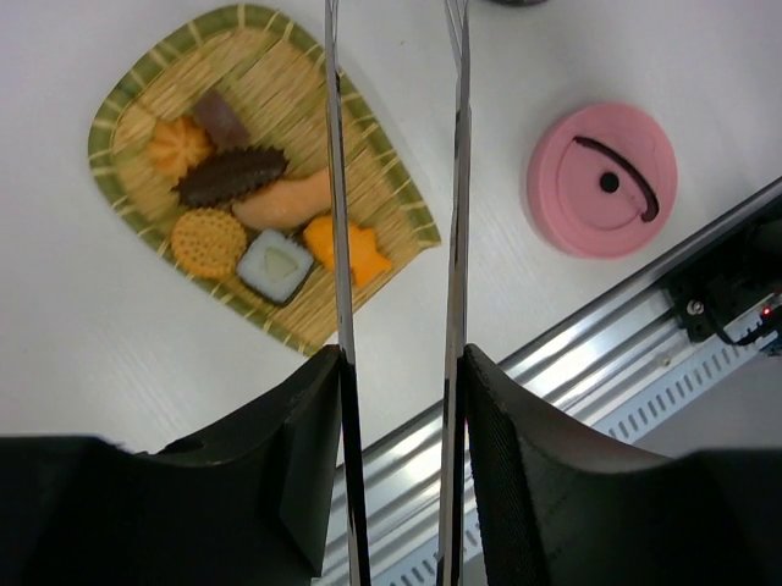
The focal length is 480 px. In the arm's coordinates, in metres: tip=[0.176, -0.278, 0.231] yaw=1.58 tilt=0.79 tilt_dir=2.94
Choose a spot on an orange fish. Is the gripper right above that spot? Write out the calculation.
Orange fish: at (368, 263)
Going straight down, the gripper lands at: (345, 290)
Offset right in the image ≈ 0.013 m
Offset up in the image ≈ 0.022 m
Image right, in the arm's axes = (cos(yaw), sin(yaw)) = (cos(1.58), sin(1.58)) = (-0.009, 1.000)
Image up, in the arm's axes = (-sin(yaw), cos(yaw)) = (-1.000, -0.009)
Move = offset right × image right + offset up × image up = 0.013 × (-0.009, 1.000) + 0.022 × (-1.000, -0.009) = (-0.022, 0.013) m
Goal = tip + move = (0.176, -0.278) + (-0.022, 0.013) = (0.154, -0.265) m
Distance to move = √((-0.022)² + 0.013²) = 0.026 m
Lined up (within 0.02 m)? 0.026 ≥ 0.02, so no
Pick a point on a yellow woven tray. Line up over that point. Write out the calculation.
Yellow woven tray: at (248, 51)
Going straight down, the gripper lands at: (345, 290)
Offset right in the image ≈ -0.063 m
Offset up in the image ≈ 0.160 m
Image right, in the arm's axes = (cos(yaw), sin(yaw)) = (cos(1.58), sin(1.58)) = (-0.009, 1.000)
Image up, in the arm's axes = (-sin(yaw), cos(yaw)) = (-1.000, -0.009)
Move = offset right × image right + offset up × image up = -0.063 × (-0.009, 1.000) + 0.160 × (-1.000, -0.009) = (-0.159, -0.064) m
Goal = tip + move = (0.176, -0.278) + (-0.159, -0.064) = (0.017, -0.342) m
Distance to move = √((-0.159)² + (-0.064)²) = 0.171 m
Lined up before the move (within 0.02 m)? 0.171 ≥ 0.02, so no
